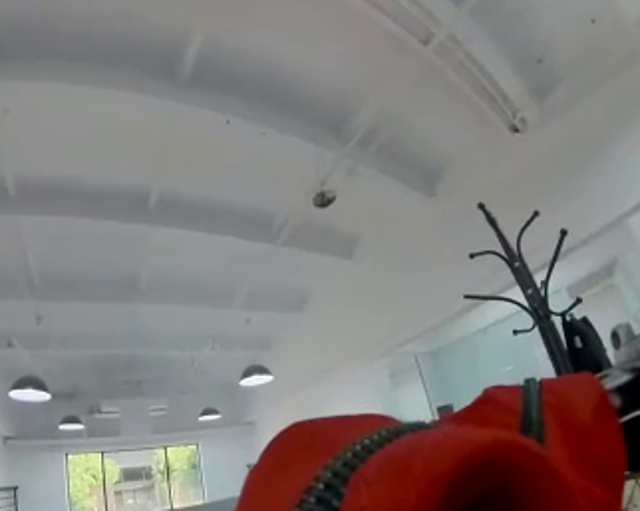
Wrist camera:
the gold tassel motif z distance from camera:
not in the image
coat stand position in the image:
(523, 279)
